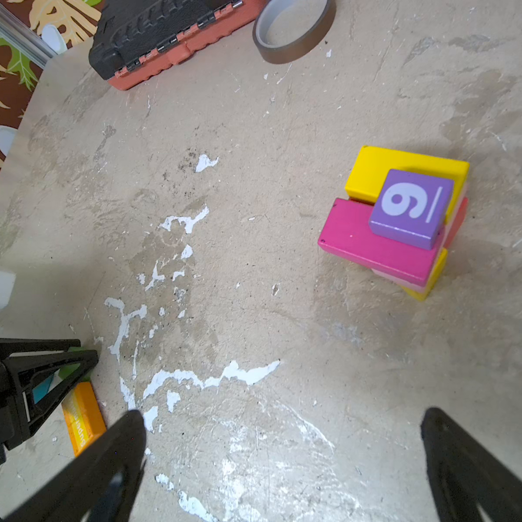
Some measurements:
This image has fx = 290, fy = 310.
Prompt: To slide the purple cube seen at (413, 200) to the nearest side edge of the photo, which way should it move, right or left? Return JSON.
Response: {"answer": "right"}

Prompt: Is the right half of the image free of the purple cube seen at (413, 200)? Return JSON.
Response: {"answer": "no"}

